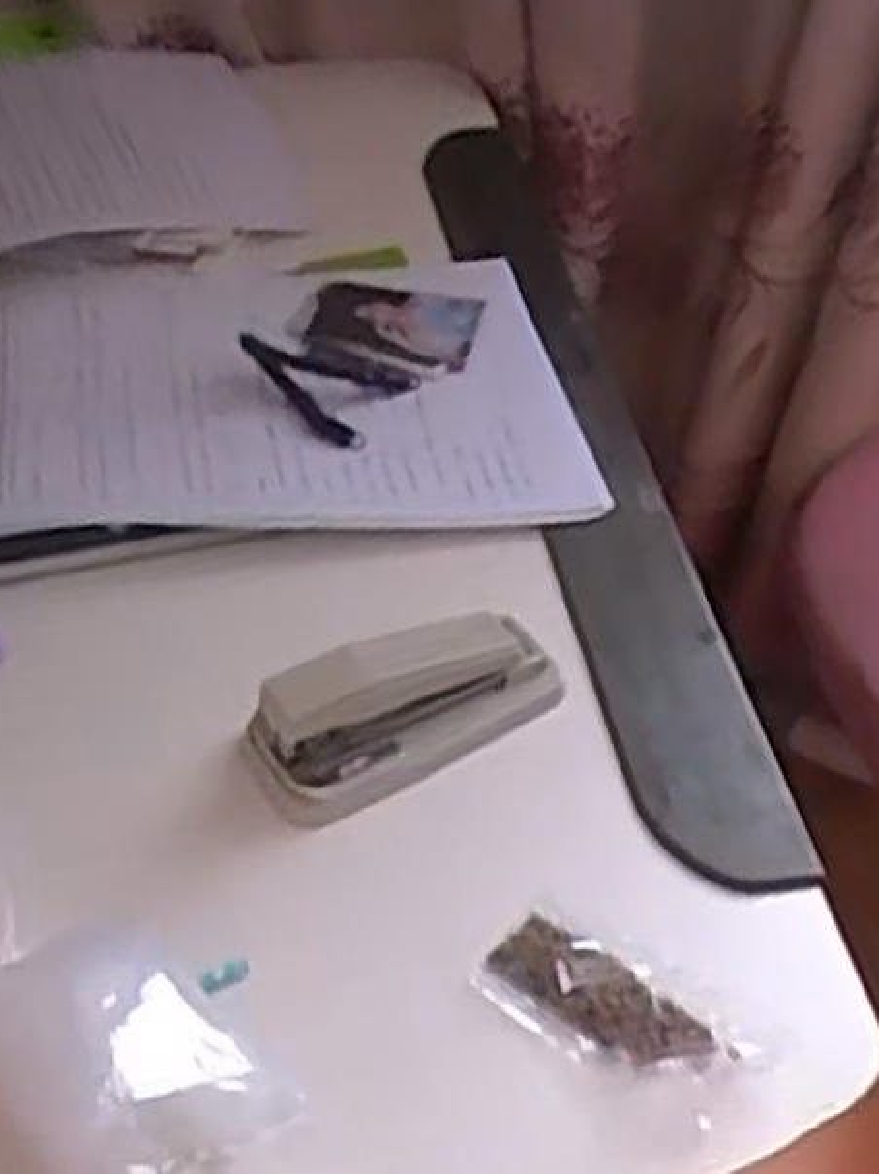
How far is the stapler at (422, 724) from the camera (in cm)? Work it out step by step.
Endpoints: (254, 773), (536, 640)
Actual size ≈ 12.4 cm
Apparent size = √((536 − 254)² + (773 − 640)²) = 312 px
Focal length ≈ 1520 px
Depth = focal length × actual size / apparent size = 1520 × 12.4 / 312 = 60.4 cm
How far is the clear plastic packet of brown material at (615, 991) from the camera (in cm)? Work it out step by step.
Endpoints: (512, 927), (745, 1058)
Actual size ≈ 9.3 cm
Apparent size = √((745 − 512)² + (1058 − 927)²) = 267 px
Depth = focal length × actual size / apparent size = 1520 × 9.3 / 267 = 52.9 cm
